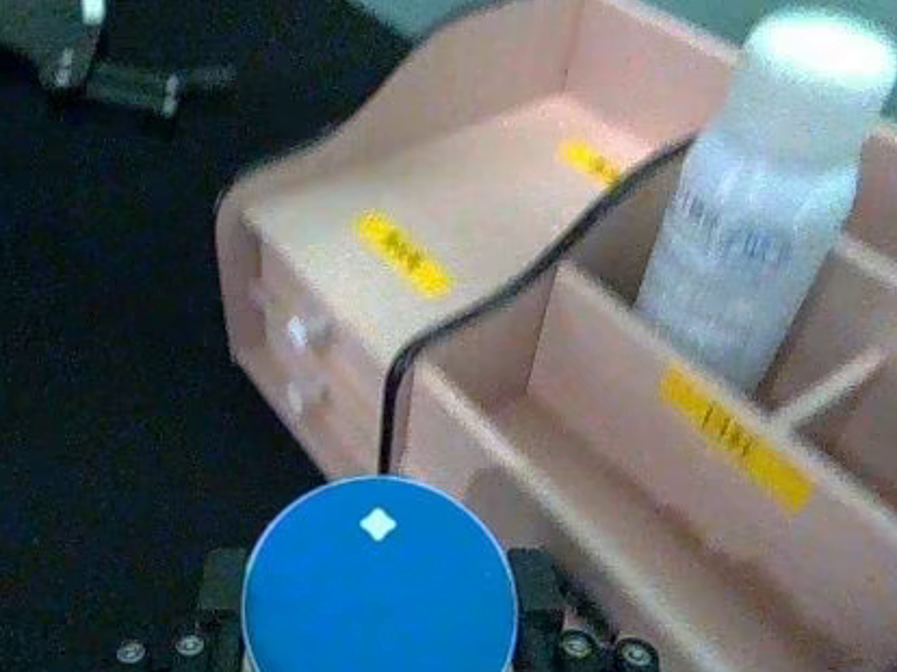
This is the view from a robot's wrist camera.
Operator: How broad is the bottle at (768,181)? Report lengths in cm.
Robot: 4.3
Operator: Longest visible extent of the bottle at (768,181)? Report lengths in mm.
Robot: 98
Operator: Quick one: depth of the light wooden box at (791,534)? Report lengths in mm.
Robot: 231
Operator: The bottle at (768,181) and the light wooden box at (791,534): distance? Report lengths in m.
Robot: 0.096
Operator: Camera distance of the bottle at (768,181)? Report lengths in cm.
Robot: 21.6
